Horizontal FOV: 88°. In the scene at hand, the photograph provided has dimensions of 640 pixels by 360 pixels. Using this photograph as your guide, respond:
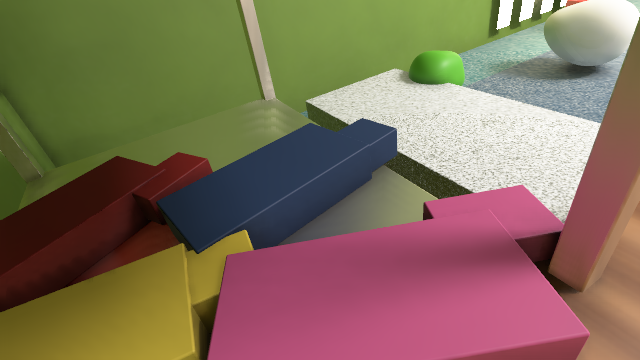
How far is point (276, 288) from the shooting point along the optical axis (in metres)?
0.238

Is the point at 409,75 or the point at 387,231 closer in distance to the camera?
the point at 387,231

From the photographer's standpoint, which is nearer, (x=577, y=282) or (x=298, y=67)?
(x=577, y=282)

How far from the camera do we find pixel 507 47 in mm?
1584

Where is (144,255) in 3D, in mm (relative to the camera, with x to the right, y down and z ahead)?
(-192, 83, 363)

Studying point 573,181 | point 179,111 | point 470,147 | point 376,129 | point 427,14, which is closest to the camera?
point 376,129

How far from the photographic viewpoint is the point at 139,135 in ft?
3.709

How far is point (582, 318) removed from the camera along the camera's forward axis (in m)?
0.221

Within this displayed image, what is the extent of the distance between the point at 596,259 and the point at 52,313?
386 mm

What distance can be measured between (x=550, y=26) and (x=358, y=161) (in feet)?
3.964

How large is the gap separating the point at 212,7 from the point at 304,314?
112.5cm

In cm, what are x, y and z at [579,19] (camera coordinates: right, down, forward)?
(84.2, -52.1, 107.6)

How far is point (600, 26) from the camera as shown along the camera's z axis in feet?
3.399

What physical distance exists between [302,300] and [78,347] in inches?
6.03

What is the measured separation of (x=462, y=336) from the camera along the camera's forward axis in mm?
190

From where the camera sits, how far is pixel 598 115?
945 mm

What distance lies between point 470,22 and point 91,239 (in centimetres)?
186.6

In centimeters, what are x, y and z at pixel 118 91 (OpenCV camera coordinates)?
(-63.5, -27.9, 104.4)

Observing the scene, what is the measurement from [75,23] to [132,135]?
0.350 metres

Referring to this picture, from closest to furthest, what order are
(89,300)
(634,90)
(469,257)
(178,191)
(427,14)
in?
1. (634,90)
2. (469,257)
3. (89,300)
4. (178,191)
5. (427,14)

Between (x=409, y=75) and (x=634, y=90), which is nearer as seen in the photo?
(x=634, y=90)

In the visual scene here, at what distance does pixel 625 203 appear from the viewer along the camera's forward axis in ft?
0.621

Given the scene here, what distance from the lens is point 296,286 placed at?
23.6 centimetres
